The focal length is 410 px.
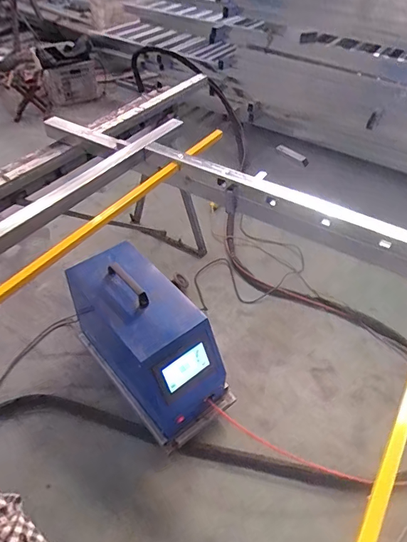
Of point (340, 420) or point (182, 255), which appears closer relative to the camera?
point (340, 420)

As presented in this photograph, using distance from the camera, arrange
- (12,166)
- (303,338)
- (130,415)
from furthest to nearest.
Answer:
(303,338) → (130,415) → (12,166)

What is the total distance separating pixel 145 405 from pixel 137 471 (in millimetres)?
231

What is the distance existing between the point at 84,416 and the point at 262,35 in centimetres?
228.4

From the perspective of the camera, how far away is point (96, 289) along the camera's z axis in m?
1.391

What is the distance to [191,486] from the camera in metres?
1.304

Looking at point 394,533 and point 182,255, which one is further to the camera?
point 182,255

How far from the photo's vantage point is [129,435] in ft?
4.552

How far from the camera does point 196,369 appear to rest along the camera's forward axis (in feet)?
4.157

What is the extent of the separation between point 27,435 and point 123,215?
46.73 inches

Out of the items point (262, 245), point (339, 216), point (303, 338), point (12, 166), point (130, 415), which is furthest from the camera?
point (262, 245)

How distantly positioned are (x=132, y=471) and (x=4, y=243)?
855mm

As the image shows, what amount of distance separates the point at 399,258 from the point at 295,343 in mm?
843

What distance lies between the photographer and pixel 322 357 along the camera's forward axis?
64.86 inches

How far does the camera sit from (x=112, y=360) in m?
1.339

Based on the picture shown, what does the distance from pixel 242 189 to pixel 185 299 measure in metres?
0.410

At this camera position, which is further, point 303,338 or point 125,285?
point 303,338

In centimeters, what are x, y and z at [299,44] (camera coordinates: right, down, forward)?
(56.1, -131.8, 241.2)

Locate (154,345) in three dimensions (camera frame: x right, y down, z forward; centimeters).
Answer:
(-14.4, 21.6, 120.3)

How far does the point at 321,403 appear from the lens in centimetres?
151.2

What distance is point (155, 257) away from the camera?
2.025 meters

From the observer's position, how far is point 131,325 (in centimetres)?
122.5

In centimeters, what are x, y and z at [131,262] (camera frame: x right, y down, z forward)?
(-24.1, -2.8, 139.8)
